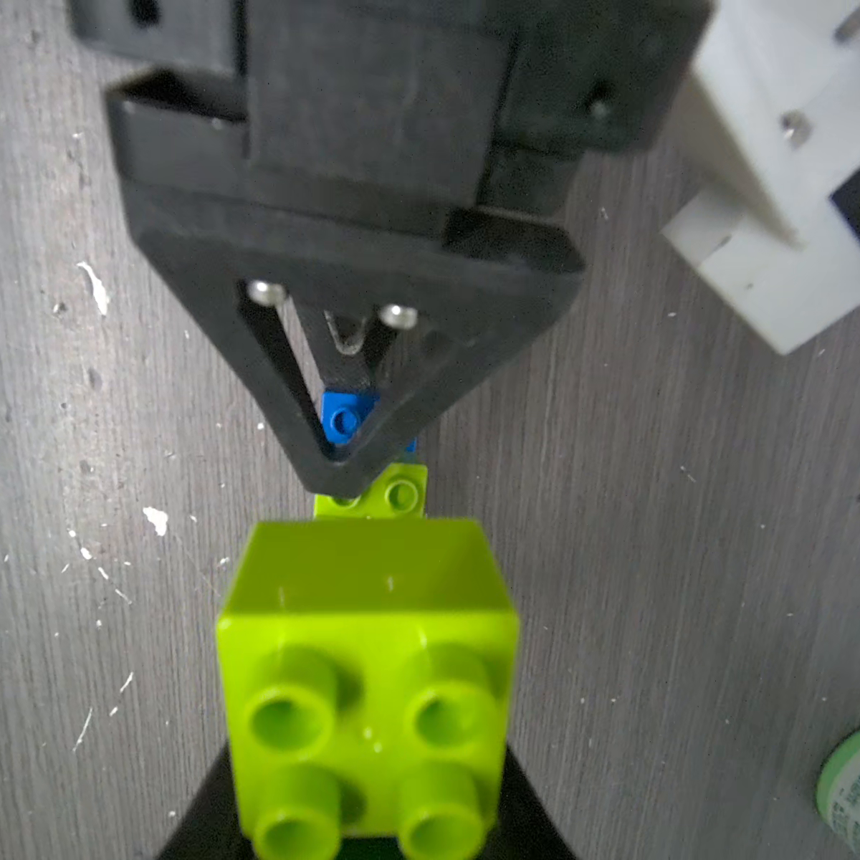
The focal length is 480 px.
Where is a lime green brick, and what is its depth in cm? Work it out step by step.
Position in the image: (368, 625)
Edges: (223, 689), (510, 689)
Size in the image = 510 - 223 = 287 px
Real size ≈ 3.5 cm
Depth = focal length · real size / size in the image = 480 · 3.5 / 287 = 5.9 cm
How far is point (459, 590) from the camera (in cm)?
6.1
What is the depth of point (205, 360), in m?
0.16
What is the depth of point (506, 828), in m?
0.06
